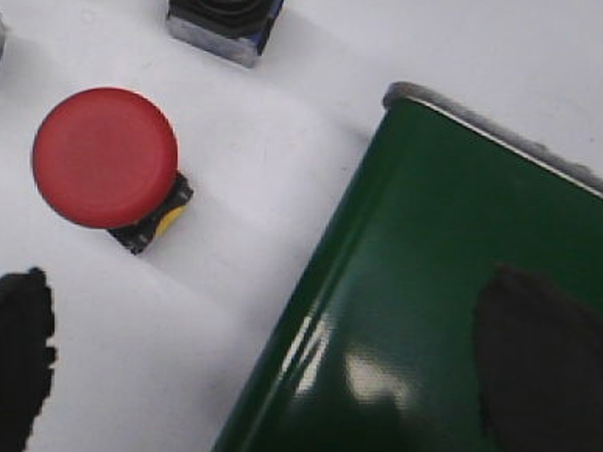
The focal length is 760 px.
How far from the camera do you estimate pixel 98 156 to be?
0.20 metres

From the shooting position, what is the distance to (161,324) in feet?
0.88

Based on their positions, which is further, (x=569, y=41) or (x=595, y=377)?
(x=569, y=41)

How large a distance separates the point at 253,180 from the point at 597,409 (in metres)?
0.20

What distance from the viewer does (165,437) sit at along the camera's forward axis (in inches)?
10.41

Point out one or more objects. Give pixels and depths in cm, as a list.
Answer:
- green belt (390, 275): 21.2 cm

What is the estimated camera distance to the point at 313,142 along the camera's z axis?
0.935 ft

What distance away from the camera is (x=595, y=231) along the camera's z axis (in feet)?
0.72

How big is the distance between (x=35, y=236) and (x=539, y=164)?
169 mm

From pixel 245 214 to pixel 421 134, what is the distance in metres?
0.09

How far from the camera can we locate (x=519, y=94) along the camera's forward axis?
0.30m

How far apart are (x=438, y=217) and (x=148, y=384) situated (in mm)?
118

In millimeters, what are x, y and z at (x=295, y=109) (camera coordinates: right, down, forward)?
(-2, -44, 286)

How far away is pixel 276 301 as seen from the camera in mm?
275

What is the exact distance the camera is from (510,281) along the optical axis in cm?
12.1

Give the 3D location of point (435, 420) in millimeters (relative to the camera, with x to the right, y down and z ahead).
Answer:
(35, 50, 208)

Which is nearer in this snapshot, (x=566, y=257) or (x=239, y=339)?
(x=566, y=257)
